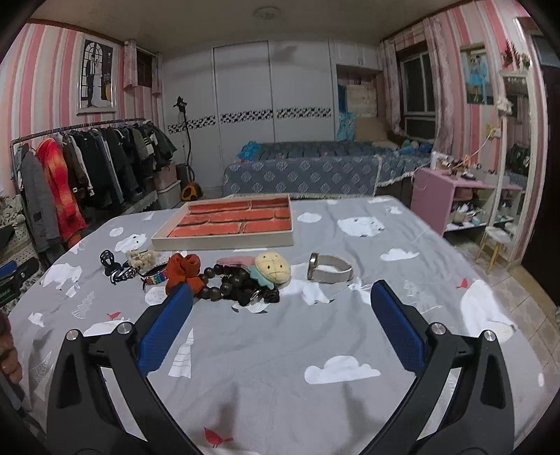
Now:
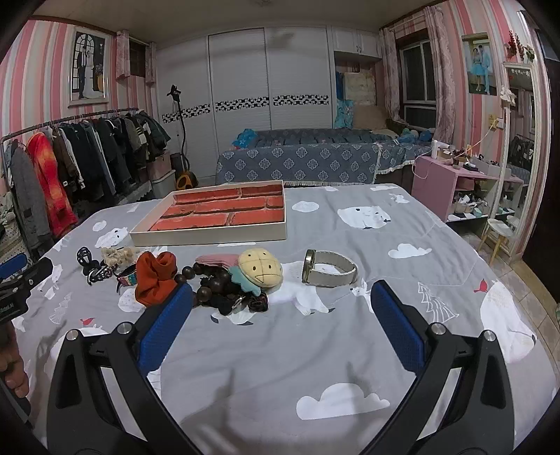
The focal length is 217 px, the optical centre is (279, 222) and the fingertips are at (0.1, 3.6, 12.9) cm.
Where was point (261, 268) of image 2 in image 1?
[274, 267]
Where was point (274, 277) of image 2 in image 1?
[285, 274]
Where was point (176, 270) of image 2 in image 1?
[199, 270]
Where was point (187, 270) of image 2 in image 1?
[208, 270]
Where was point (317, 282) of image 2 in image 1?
[320, 279]
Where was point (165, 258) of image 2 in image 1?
[192, 258]
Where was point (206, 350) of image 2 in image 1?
[228, 332]
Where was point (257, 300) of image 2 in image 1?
[271, 292]
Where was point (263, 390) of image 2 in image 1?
[275, 362]
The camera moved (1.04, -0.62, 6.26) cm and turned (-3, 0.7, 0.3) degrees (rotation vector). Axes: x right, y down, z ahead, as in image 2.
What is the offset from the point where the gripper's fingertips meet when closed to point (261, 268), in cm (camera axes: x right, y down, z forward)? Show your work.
Match in image 1: (274, 267)
Lens distortion: too large to triangulate
Depth ≈ 26.2 cm
Right of the camera = (x − centre x) × depth ÷ focal length = (261 − 279) × 26.2 ÷ 217 = -2.2 cm
Down from the camera = (y − centre y) × depth ÷ focal length = (268 − 222) × 26.2 ÷ 217 = 5.6 cm
Offset = (right, down, depth) − fingertips = (-2.2, 5.6, 26.2) − (0.1, 3.6, 12.9) = (-2.3, 2.0, 13.3) cm
Between the fingers? no
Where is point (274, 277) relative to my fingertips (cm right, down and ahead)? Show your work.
Match in image 1: (285, 274)
Lens distortion: small
Without the rotation = (285, 274) rotated by (3, -0.7, -0.3) degrees = (283, 262)
Shift in y = 262 − 277 = -15 px
Pixels from centre = 262 − 222 = 40 px
Depth = (focal length × move down − pixels from centre × move ahead) ÷ shift = (217 × (-0.62) − 40 × 6.26) ÷ (-15) = (-134.54 − 250.4) ÷ (-15) = -384.94 ÷ (-15) = 25.7 cm
Right of the camera = (x − centre x) × depth ÷ focal length = (274 − 279) × 25.7 ÷ 217 = -0.6 cm
Down from the camera = (y − centre y) × depth ÷ focal length = (277 − 222) × 25.7 ÷ 217 = 6.5 cm
Offset = (right, down, depth) − fingertips = (-0.6, 6.5, 25.7) − (0.1, 3.6, 12.9) = (-0.7, 2.9, 12.8) cm
Between the fingers? no
